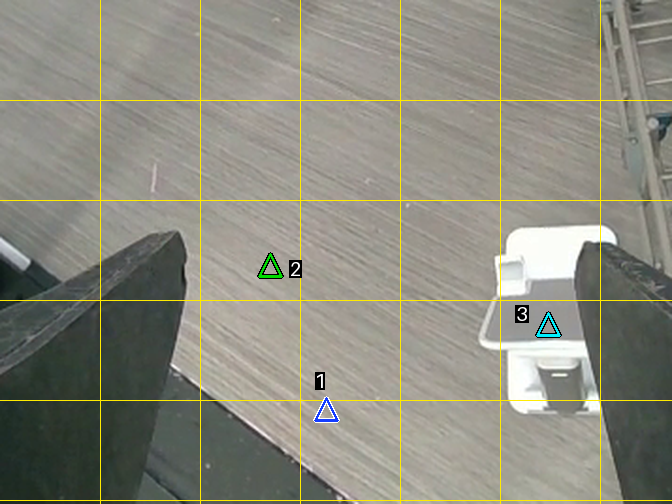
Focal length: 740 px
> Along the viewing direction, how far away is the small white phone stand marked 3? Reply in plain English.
The camera is 33.6 cm from the small white phone stand marked 3.
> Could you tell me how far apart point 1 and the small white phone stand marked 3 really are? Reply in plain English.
They're about 17.9 cm apart.
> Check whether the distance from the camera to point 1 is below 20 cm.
No.
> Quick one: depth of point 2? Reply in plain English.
Approximately 50.9 cm.
